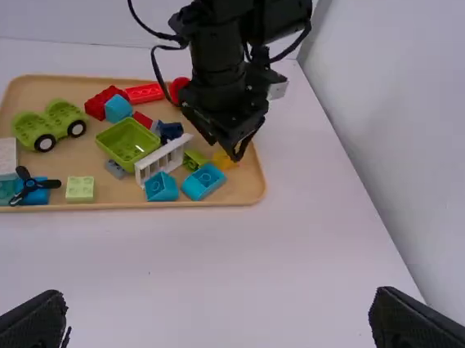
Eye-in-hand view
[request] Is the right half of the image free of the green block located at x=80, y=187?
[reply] yes
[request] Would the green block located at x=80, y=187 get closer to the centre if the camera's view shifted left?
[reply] yes
